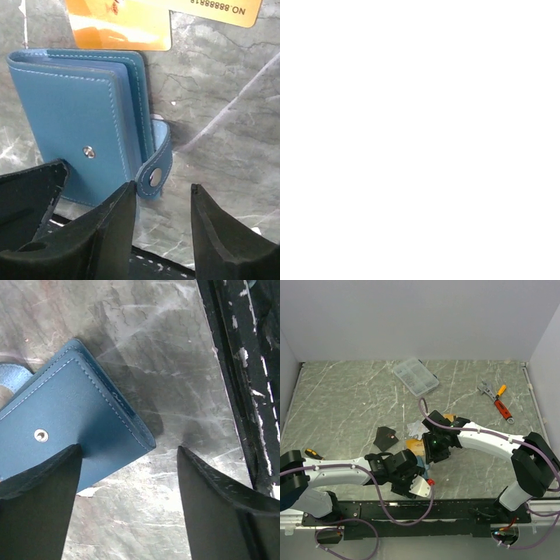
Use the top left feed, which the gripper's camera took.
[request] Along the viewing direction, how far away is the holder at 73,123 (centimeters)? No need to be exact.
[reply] Its depth is about 17 cm.
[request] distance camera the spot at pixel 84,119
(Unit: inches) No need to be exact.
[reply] Somewhere near 7 in.
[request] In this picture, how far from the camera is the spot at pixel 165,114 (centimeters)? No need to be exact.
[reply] Somewhere near 18 cm.
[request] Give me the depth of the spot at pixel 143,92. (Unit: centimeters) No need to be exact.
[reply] I'd estimate 17 cm.
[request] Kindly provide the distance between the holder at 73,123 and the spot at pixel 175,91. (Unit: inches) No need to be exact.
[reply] My estimate is 2 in.
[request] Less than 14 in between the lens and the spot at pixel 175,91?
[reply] Yes
